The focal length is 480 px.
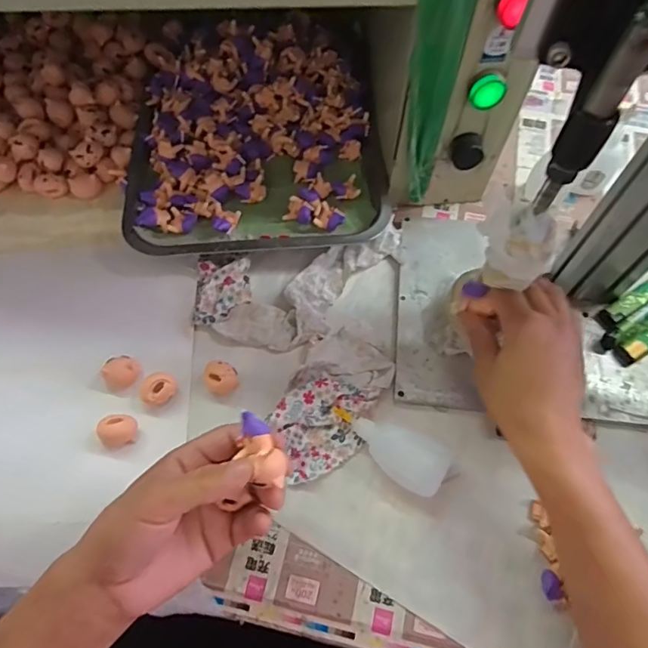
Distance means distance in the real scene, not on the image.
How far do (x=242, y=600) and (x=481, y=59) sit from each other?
453mm

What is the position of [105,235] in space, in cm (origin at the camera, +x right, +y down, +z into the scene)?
(-22.0, -8.9, 48.3)

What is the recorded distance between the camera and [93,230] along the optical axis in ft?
1.60

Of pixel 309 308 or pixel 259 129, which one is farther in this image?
pixel 259 129

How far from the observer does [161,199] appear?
49.0cm

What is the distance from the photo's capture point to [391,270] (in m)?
0.48

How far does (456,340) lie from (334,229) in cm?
16.4

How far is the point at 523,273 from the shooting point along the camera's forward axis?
0.32 metres

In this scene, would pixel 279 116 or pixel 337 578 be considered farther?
pixel 279 116

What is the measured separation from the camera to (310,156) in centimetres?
51.2

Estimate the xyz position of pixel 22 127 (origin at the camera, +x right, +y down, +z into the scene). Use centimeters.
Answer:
(-30.7, -20.0, 49.2)

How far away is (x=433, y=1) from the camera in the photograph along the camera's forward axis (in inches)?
13.02

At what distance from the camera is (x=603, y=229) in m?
0.38

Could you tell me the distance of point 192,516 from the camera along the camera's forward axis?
0.31 metres

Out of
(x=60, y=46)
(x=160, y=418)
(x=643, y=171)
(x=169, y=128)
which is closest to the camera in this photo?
(x=643, y=171)

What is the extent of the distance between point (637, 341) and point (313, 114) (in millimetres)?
398

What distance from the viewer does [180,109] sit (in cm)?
51.4

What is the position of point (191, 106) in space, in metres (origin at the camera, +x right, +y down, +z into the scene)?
(-0.142, -0.232, 0.516)

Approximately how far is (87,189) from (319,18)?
33.7cm

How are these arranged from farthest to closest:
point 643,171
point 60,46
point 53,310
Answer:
1. point 60,46
2. point 53,310
3. point 643,171

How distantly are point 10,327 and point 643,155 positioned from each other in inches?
21.46

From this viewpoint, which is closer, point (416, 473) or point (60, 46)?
point (416, 473)

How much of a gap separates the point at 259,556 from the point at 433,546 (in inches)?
5.33
